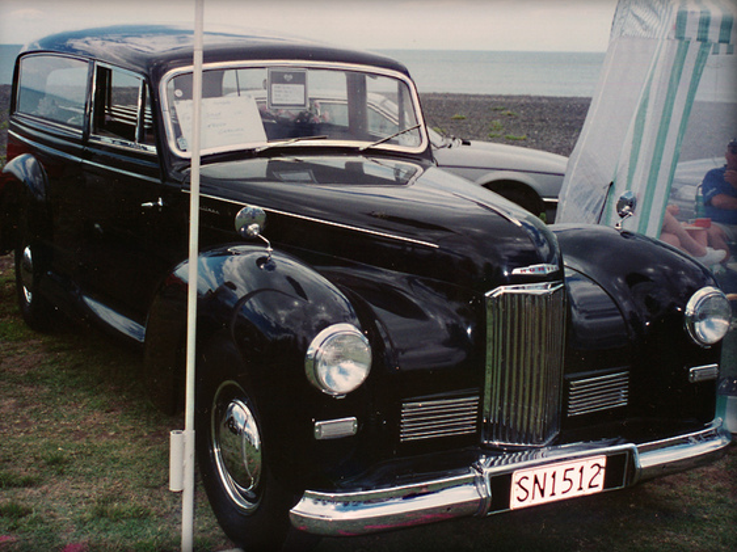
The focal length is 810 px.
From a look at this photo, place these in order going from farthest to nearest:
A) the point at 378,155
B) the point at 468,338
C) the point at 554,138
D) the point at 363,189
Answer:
1. the point at 554,138
2. the point at 378,155
3. the point at 363,189
4. the point at 468,338

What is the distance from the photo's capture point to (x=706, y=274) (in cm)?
328

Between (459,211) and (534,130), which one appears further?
(534,130)

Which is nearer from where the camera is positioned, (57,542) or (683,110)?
(57,542)

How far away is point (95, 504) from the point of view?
10.5 feet

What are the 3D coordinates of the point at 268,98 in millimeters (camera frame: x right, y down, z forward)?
(-481, -849, 3882)

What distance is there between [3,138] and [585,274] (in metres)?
14.7

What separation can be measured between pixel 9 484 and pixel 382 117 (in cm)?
249

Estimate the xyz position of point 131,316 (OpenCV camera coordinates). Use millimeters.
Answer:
(-1172, 201, 4007)

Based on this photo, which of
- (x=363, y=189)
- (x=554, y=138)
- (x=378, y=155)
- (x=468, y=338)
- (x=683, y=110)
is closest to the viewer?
(x=468, y=338)

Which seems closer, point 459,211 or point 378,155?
point 459,211

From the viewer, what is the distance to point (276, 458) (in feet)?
8.50

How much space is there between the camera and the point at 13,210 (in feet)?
16.3

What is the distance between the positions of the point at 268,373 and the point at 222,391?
1.28 ft

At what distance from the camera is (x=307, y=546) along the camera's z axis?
9.08 ft

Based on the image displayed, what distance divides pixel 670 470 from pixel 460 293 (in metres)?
0.98

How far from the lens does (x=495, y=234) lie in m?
2.97

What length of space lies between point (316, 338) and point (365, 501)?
519mm

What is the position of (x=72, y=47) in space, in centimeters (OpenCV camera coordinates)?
(-167, -129, 456)

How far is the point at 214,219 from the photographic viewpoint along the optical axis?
3.59 meters

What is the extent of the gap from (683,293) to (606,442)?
718 millimetres

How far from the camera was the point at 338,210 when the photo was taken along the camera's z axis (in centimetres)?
323

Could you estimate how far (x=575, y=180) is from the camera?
19.1ft
